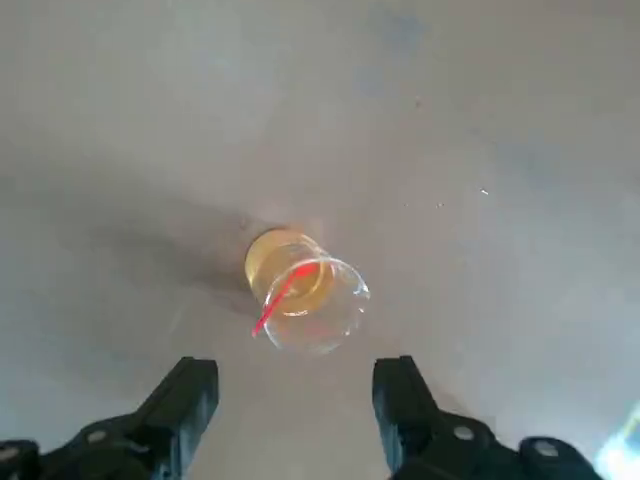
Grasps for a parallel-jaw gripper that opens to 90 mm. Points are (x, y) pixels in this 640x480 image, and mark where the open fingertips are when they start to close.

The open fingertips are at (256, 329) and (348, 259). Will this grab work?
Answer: Yes

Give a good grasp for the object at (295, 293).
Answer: [[257, 322], [349, 255]]

